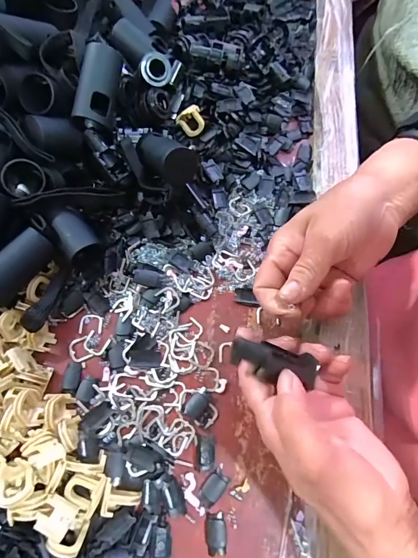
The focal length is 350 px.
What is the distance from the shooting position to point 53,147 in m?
0.294

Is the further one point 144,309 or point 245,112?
point 245,112

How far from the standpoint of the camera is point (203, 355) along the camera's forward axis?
28.3 centimetres

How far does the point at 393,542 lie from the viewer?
0.162 metres

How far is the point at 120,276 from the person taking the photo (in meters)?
0.306

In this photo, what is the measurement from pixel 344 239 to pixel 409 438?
18.1cm

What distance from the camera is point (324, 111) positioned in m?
0.365

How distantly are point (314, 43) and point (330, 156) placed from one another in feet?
0.542

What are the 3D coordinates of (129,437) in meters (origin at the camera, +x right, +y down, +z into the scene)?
(-0.059, 0.117, 0.262)

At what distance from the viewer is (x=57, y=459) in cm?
23.3

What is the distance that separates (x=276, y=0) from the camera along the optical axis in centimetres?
43.2

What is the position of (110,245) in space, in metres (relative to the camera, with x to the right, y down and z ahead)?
(-0.086, -0.029, 0.306)

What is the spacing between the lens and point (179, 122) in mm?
343

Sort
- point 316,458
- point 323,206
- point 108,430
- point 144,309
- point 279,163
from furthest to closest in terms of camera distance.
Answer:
point 279,163
point 144,309
point 108,430
point 323,206
point 316,458

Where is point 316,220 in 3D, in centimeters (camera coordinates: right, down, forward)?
(7.0, -3.8, 23.0)

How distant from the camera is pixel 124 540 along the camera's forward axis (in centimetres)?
23.1

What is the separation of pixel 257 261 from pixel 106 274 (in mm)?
133

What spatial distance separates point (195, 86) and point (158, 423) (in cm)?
30.6

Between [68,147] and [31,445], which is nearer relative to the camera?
[31,445]

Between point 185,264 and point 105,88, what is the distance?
0.156m

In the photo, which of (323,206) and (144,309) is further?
(144,309)

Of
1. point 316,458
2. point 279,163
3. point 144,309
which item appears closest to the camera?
point 316,458

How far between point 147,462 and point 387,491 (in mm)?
151
